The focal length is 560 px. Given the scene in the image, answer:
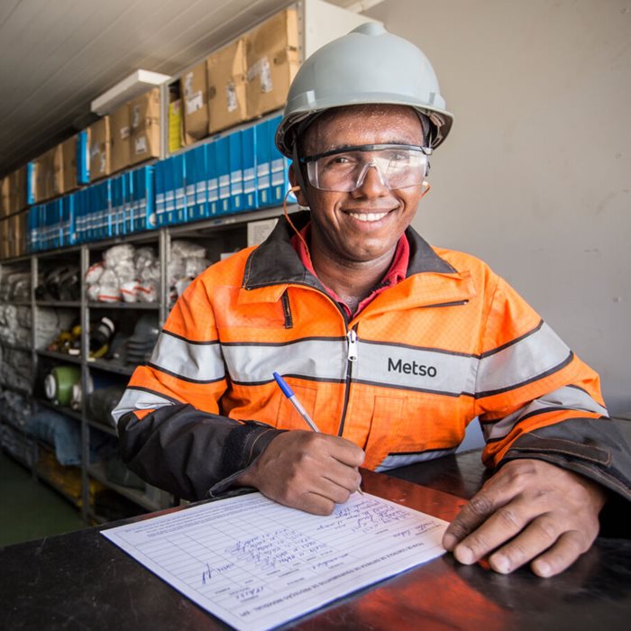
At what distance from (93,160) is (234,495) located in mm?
3434

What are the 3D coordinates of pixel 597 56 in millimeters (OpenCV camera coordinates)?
(932, -857, 1837)

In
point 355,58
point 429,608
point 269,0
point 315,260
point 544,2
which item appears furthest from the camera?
point 269,0

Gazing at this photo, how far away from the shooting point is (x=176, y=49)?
333cm

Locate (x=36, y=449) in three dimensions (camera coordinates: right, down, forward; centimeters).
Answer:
(-236, 113, 470)

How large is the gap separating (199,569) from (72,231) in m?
3.95

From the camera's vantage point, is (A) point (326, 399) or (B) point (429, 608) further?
(A) point (326, 399)

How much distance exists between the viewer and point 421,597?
0.56m

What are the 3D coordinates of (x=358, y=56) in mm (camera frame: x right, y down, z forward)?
(87, -529, 1133)

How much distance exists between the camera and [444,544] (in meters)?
0.67

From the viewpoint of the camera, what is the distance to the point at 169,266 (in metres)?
3.12

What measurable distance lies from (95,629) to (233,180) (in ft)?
7.23

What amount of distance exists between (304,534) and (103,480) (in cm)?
332

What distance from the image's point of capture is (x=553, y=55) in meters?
1.96

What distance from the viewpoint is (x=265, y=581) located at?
22.6 inches

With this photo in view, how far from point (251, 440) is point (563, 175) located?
1.55 metres

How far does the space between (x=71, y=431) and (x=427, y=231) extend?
3.13m

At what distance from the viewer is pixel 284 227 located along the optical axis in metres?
1.38

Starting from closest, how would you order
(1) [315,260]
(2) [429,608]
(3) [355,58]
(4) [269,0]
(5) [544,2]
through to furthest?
(2) [429,608] → (3) [355,58] → (1) [315,260] → (5) [544,2] → (4) [269,0]

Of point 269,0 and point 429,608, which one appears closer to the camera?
point 429,608

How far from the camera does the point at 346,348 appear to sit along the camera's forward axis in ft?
3.90

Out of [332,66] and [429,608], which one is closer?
[429,608]

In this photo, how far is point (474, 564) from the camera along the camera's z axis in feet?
2.08
